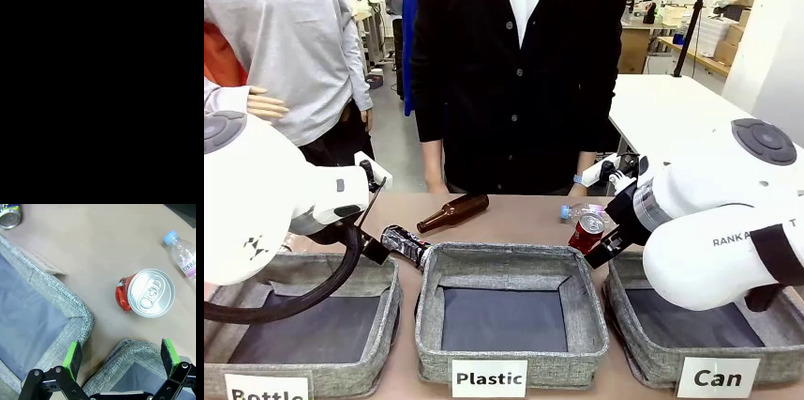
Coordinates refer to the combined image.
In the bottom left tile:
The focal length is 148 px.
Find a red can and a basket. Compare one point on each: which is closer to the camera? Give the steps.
Red can: pixel (145, 293), depth ~ 14.9 cm
Basket: pixel (117, 361), depth ~ 17.2 cm
Compare the depths: 14.9 < 17.2
Closer to the camera: red can
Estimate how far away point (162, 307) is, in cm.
15.1
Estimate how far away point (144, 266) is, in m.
0.281
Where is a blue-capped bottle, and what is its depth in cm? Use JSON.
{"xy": [192, 271], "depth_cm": 25.4}
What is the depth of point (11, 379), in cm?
20.1
